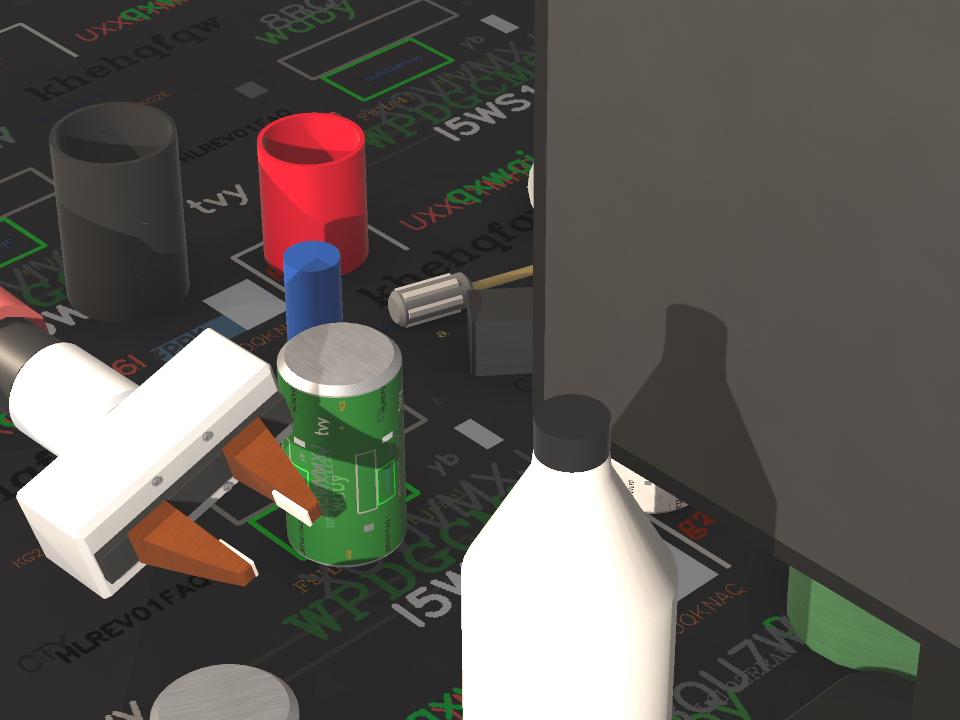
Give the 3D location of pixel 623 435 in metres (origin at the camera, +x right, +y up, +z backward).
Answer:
(0.070, -0.037, -1.283)

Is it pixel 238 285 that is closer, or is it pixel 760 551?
pixel 760 551

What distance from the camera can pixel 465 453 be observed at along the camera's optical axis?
1513 mm

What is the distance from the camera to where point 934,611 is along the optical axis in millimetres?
1167

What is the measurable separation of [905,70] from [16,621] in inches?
23.56

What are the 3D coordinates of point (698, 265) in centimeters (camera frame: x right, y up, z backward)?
(9.9, 4.3, -118.9)

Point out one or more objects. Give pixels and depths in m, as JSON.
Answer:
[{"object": "can", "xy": [346, 441], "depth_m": 1.375}, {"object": "screwdriver", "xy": [441, 296], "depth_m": 1.612}]

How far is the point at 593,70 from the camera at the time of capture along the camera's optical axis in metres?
1.187

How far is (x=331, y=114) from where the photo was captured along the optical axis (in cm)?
166.8

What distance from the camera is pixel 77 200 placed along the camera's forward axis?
1.580m

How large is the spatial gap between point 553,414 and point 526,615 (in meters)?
0.080

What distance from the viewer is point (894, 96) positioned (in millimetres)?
1057

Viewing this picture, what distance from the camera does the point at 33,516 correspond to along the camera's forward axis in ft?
4.157

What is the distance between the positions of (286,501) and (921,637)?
0.306 meters

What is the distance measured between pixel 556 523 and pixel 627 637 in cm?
5.4

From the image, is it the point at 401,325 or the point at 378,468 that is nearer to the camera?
the point at 378,468

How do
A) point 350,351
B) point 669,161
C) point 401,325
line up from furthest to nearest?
point 401,325 → point 350,351 → point 669,161

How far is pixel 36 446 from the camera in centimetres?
152.1
